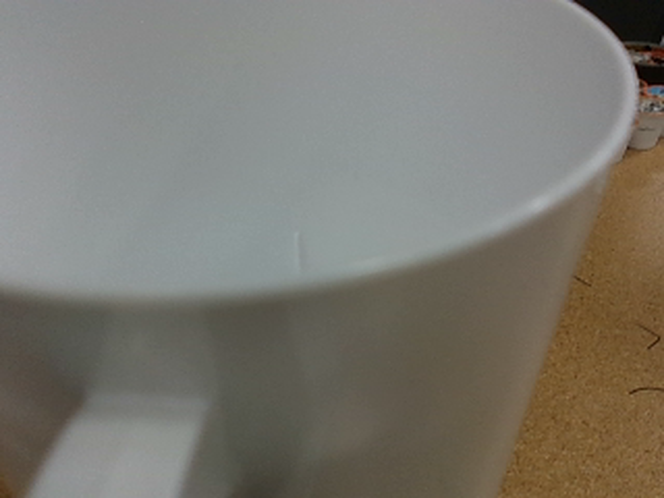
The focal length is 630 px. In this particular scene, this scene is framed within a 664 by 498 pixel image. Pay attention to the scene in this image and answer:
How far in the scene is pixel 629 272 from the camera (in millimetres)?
482

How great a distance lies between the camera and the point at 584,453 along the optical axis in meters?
0.352

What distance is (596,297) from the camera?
1.510 ft

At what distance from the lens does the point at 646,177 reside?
0.603m

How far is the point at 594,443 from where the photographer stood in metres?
0.358

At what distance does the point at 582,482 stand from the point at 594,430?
0.124ft

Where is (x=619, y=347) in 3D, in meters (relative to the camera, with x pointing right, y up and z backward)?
(0.180, -0.065, -0.417)

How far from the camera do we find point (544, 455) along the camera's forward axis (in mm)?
351

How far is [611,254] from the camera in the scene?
50.4cm

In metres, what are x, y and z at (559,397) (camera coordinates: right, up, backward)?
(0.131, -0.090, -0.385)

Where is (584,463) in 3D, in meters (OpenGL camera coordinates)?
(0.131, -0.117, -0.347)

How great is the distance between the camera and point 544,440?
360mm

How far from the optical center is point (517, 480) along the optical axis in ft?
1.113
